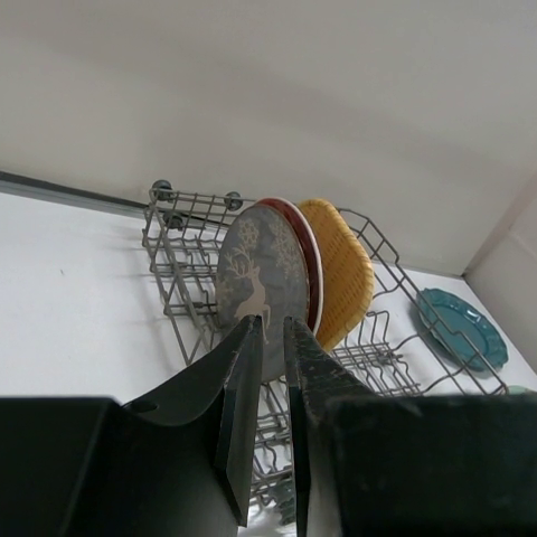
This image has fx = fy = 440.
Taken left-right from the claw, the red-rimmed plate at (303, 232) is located 23 mm to the right.
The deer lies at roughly 518 mm from the camera.
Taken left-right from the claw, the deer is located 33 mm to the left.
